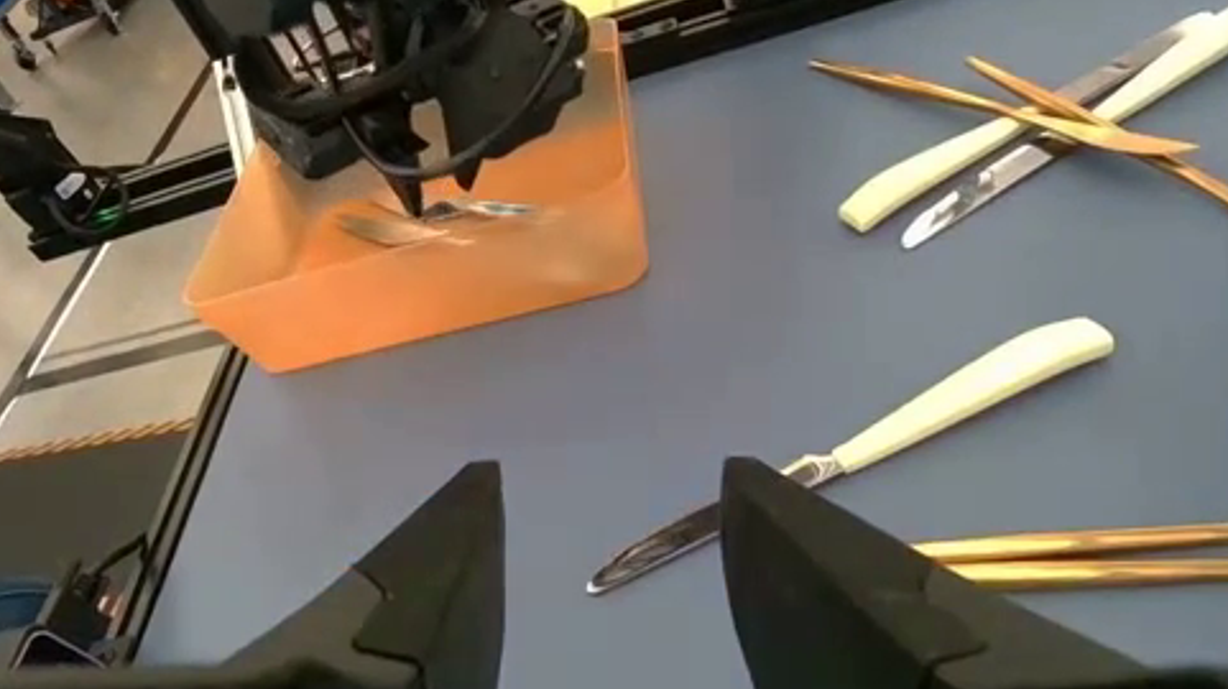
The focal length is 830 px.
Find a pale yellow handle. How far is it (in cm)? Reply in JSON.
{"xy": [1073, 343], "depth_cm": 30.2}
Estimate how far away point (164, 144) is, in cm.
289.6
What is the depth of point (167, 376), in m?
2.047
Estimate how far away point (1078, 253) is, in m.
0.344
